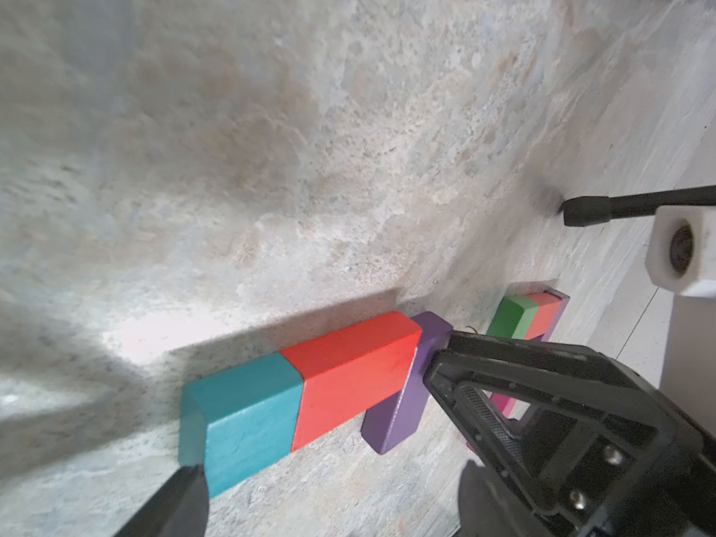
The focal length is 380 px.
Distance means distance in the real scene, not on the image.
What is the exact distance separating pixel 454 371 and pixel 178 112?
0.147m

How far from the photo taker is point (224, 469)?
100 mm

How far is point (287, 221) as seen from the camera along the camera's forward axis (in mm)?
100

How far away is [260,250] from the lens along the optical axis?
0.097 meters

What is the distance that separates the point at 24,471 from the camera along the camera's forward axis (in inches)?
3.03

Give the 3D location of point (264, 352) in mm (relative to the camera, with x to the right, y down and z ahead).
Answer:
(-29, 24, 114)

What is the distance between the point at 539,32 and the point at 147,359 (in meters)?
0.167

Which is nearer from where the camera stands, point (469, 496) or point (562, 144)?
point (469, 496)

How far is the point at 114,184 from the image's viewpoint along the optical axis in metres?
0.067

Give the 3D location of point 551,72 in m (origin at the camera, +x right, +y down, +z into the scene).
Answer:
(0.082, -0.079, 0.168)

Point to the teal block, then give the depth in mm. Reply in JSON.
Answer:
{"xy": [248, 414], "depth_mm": 98}

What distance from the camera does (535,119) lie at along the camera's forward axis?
0.578ft

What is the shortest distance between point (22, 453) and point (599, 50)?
0.261 metres

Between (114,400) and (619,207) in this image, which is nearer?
(114,400)

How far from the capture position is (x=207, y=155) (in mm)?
77

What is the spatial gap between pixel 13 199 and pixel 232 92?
4.1cm

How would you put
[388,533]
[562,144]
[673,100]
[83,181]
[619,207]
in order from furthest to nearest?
[673,100] → [388,533] → [619,207] → [562,144] → [83,181]

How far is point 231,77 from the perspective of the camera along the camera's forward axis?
0.074 metres
